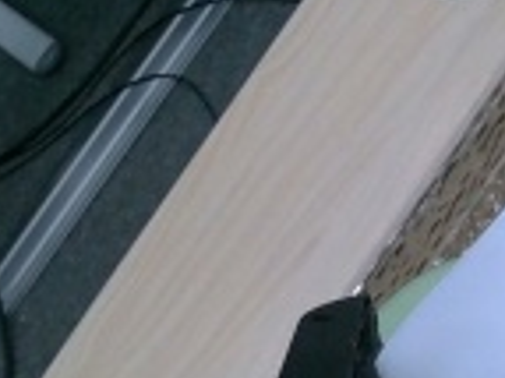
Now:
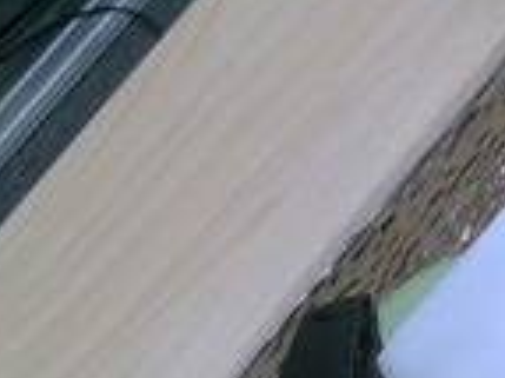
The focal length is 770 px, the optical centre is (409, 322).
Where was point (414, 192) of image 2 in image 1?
[416, 225]
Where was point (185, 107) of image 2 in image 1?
[241, 174]
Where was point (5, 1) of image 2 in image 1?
[63, 79]
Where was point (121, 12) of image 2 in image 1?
[166, 78]
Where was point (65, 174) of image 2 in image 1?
[155, 234]
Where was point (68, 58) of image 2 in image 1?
[123, 123]
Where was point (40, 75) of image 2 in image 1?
[100, 141]
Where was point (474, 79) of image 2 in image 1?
[460, 130]
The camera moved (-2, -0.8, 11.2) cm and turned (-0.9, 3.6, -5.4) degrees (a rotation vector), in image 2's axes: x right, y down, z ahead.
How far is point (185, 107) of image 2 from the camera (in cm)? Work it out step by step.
In image 1: (241, 174)
Lens distortion: small
Corrected for the turn = (241, 174) rotated by (0.9, -3.6, 5.4) degrees = (205, 141)
Parallax in y = 141 − 107 = 34 px
Pixels from centre = 141 − 322 = -181 px
Depth = (focal length × move down − pixels from centre × move ahead) ÷ parallax = (770 × (-0.8) − (-181) × 11.2) ÷ 34 = (-616 − (-2027.2)) ÷ 34 = 1411.2 ÷ 34 = 41.5 cm
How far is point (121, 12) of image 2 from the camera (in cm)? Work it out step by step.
In image 1: (166, 78)
Lens distortion: small
Corrected for the turn = (166, 78) rotated by (0.9, -3.6, 5.4) degrees = (136, 35)
Parallax in y = 35 − 12 = 23 px
Pixels from centre = 35 − 322 = -287 px
Depth = (focal length × move down − pixels from centre × move ahead) ÷ parallax = (770 × (-0.8) − (-287) × 11.2) ÷ 23 = (-616 − (-3214.4)) ÷ 23 = 2598.4 ÷ 23 = 113.0 cm
